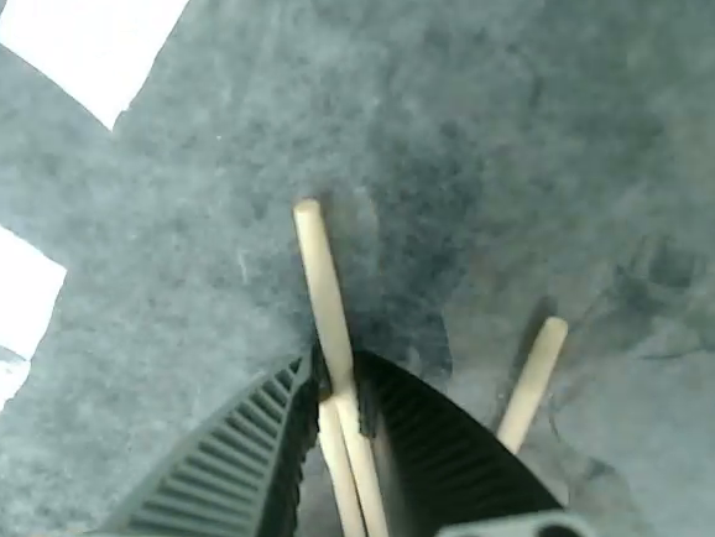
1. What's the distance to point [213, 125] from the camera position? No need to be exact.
111 millimeters
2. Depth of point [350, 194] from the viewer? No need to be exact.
119 millimeters
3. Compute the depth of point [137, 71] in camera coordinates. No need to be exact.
105 millimeters
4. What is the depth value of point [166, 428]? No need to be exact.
155 millimeters
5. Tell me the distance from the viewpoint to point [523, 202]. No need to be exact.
117 millimeters
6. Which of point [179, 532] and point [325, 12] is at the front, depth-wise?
point [179, 532]
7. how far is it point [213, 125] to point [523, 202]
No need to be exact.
65 millimeters
